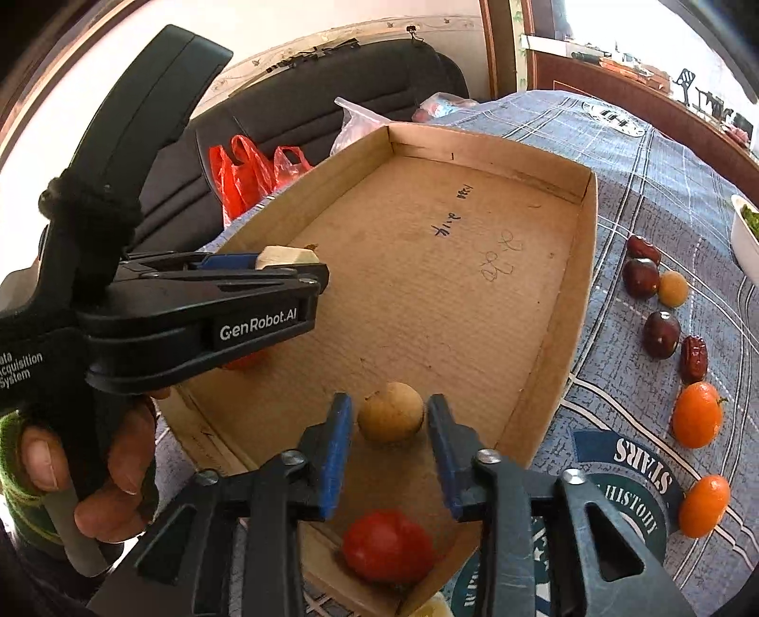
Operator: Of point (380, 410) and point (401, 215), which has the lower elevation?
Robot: point (401, 215)
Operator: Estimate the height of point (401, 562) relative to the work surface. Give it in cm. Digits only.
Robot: 2.8
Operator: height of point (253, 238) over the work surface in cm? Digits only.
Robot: 2.0
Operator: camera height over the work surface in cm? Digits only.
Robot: 13.4
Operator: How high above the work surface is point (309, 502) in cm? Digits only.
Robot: 6.0
